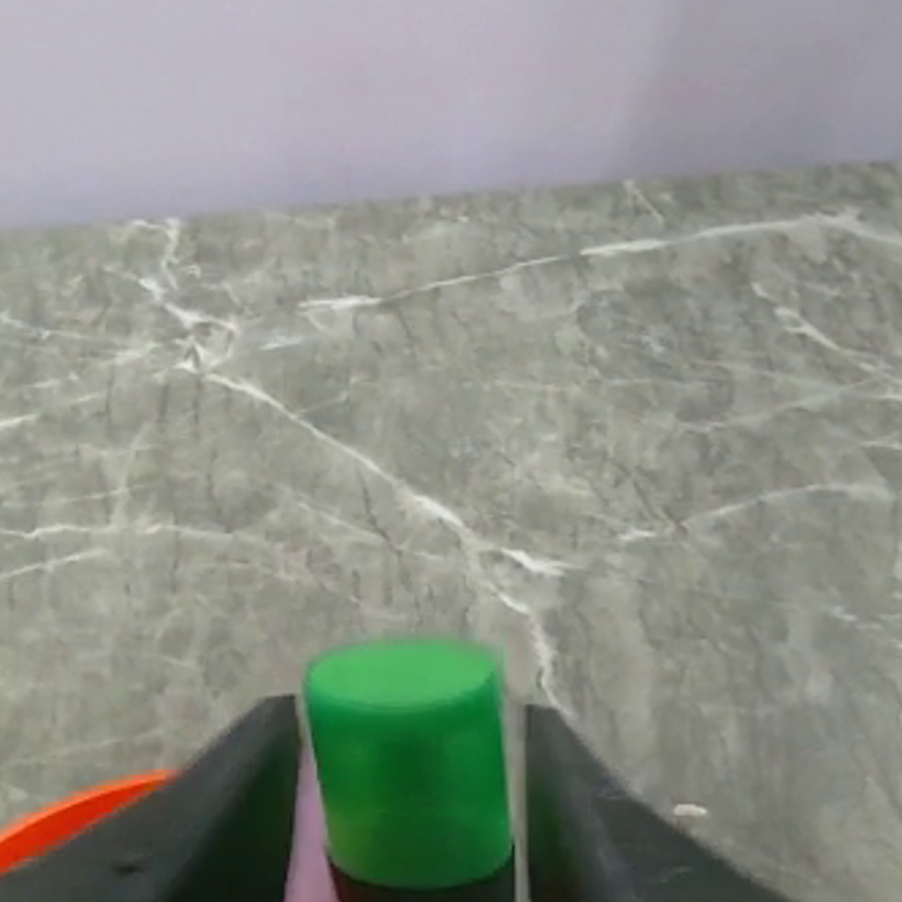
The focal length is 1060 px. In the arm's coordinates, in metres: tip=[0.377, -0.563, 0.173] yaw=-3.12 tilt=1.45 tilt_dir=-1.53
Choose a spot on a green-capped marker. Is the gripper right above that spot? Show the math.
Green-capped marker: at (407, 716)
Where the gripper would land: (412, 728)
Error right in the picture ≈ 0.004 m
Error up in the picture ≈ -0.006 m
Picture right, in the arm's axes = (cos(yaw), sin(yaw)) = (cos(-3.12), sin(-3.12)) = (-1.000, -0.022)
Picture up, in the arm's axes = (-sin(yaw), cos(yaw)) = (0.022, -1.000)
Move = error right × picture right + error up × picture up = 0.004 × (-1.000, -0.022) + (-0.006) × (0.022, -1.000) = (-0.004, 0.006) m
Target = tip + move = (0.377, -0.563) + (-0.004, 0.006) = (0.373, -0.557) m
Distance to move = √((-0.004)² + 0.006²) = 0.007 m
Lined up (within 0.02 m)? 0.007 < 0.02, so yes
